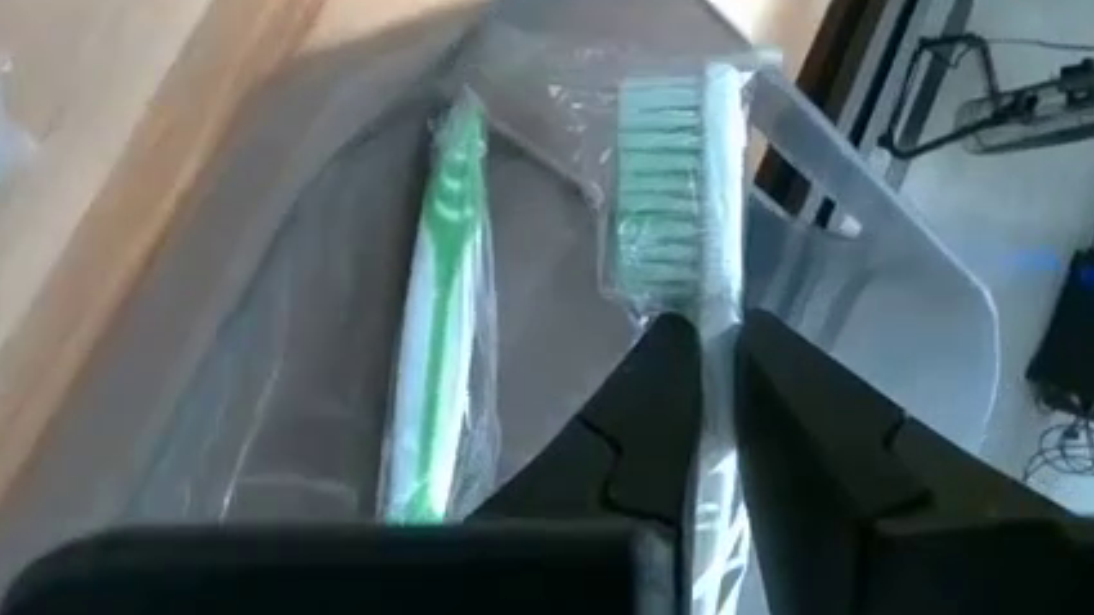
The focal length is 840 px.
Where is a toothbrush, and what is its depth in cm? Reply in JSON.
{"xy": [449, 258], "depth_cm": 16.5}
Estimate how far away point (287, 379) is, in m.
0.154
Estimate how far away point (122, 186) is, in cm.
13.1
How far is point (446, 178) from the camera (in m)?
0.165
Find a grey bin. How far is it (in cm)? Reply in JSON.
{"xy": [225, 407], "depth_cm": 14.7}
